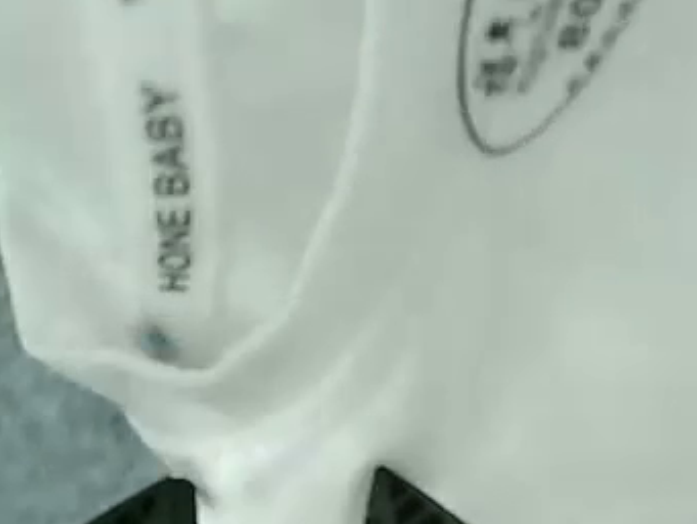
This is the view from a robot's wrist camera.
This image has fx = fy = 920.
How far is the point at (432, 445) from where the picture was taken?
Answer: 13.0 centimeters
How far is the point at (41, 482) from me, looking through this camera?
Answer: 13.4 centimeters
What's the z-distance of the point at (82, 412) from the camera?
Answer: 13.1 centimeters
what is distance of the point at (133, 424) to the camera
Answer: 12.3 centimeters
